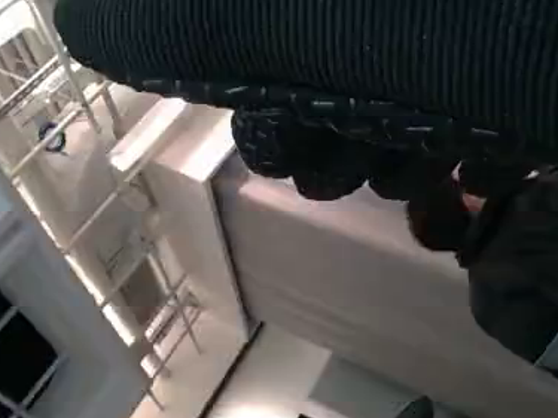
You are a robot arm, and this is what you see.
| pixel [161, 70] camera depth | 80 mm |
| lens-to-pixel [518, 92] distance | 60 mm |
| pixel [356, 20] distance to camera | 65 mm |
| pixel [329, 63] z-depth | 68 mm |
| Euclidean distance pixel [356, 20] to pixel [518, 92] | 19 mm |
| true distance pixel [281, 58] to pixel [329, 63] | 6 mm |
